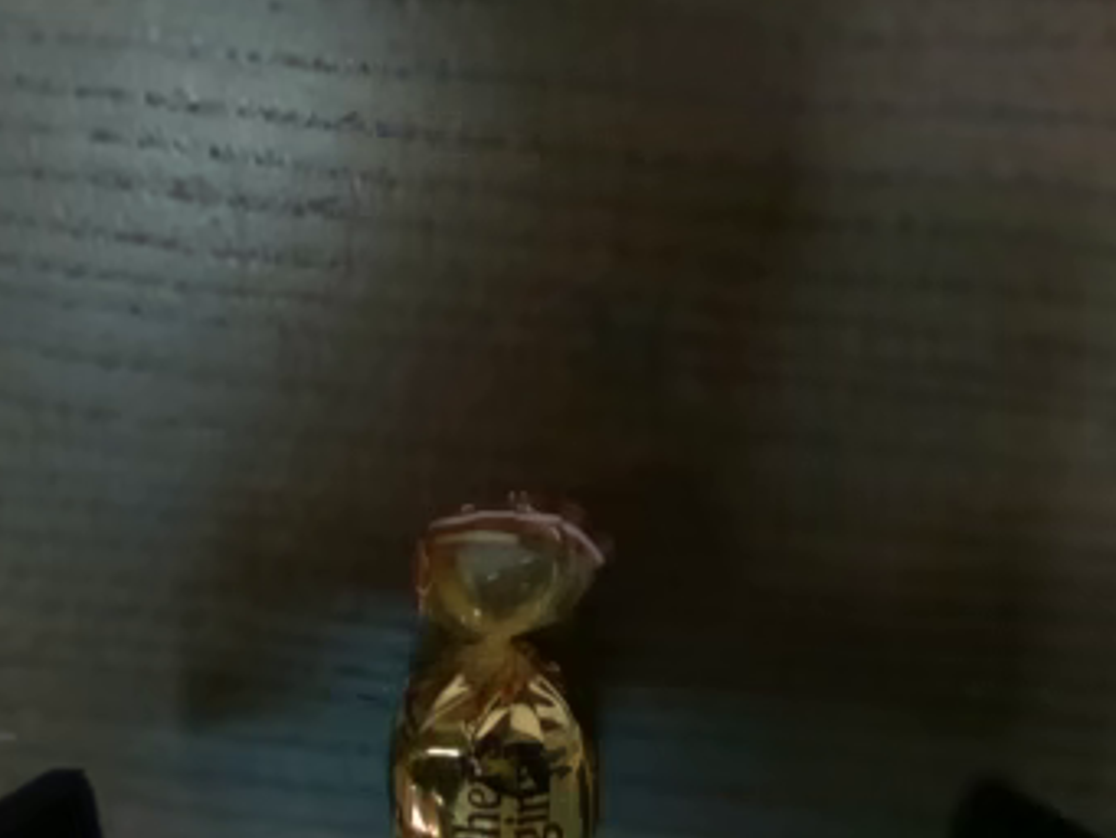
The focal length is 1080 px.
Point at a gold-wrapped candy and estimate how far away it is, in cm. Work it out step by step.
Position in the image: (492, 764)
Edge pixels: (393, 750), (594, 778)
Apparent span = √((594 − 393)² + (778 − 750)²) = 203 px
Real span ≈ 2.0 cm
Depth = focal length × real span ÷ apparent span = 1080 × 2.0 ÷ 203 = 10.6 cm
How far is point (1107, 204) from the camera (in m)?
0.099
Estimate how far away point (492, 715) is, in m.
0.101
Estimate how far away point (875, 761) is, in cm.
11.3
